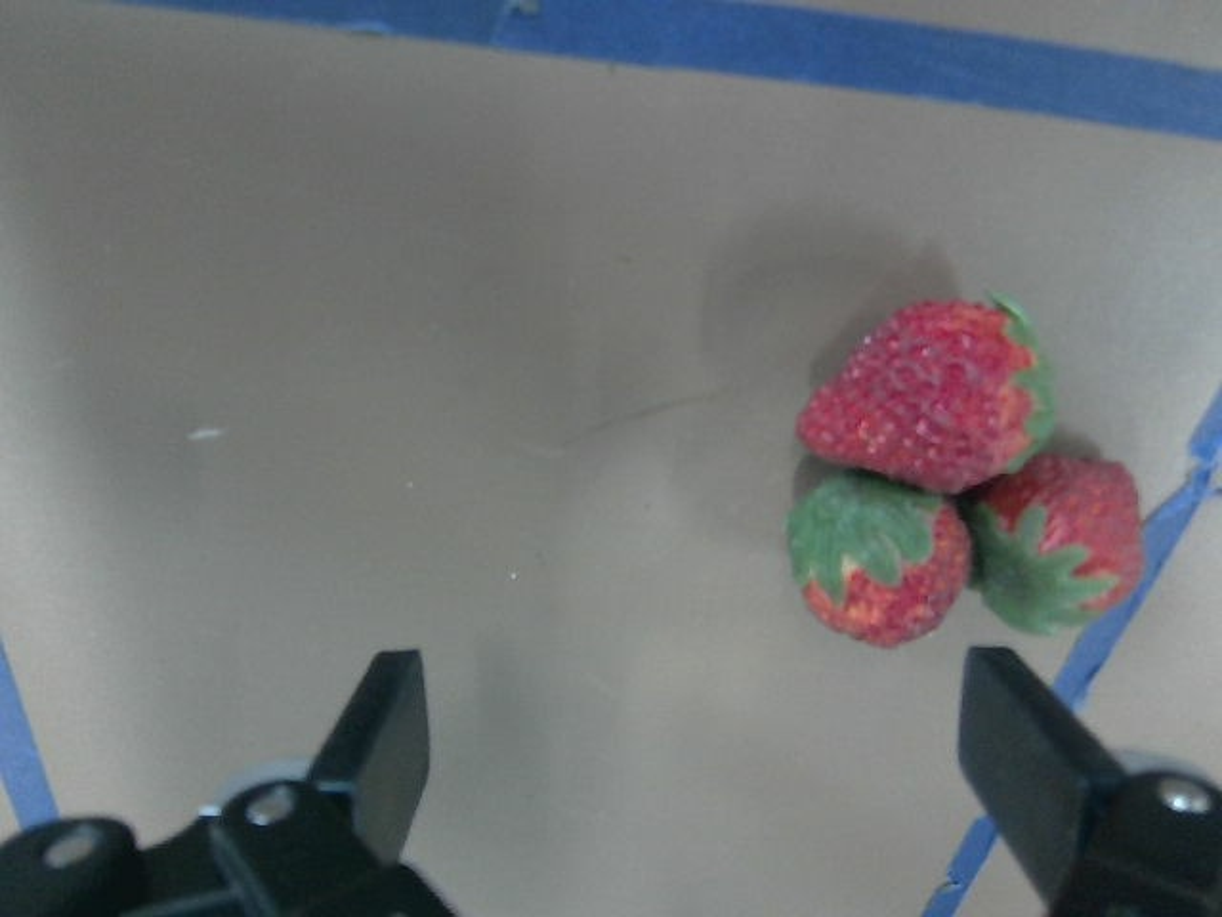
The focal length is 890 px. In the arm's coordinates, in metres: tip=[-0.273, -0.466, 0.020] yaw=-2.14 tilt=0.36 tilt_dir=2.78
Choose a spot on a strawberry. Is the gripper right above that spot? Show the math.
Strawberry: pixel (940, 402)
Going straight down, the gripper lands at: (673, 575)
Gap right in the picture: about 0.039 m
Gap up in the picture: about 0.051 m
Picture right, in the arm's axes = (cos(yaw), sin(yaw)) = (cos(-2.14), sin(-2.14)) = (-0.539, -0.842)
Picture up, in the arm's axes = (-sin(yaw), cos(yaw)) = (0.842, -0.539)
Move = gap right * picture right + gap up * picture up = 0.039 * (-0.539, -0.842) + 0.051 * (0.842, -0.539) = (0.022, -0.060) m
New position = tip + move = (-0.273, -0.466) + (0.022, -0.060) = (-0.251, -0.526) m
Length of the move = sqrt(0.022^2 + (-0.060)^2) = 0.064 m
Lined up (within 0.02 m)? 0.064 >= 0.02, so no
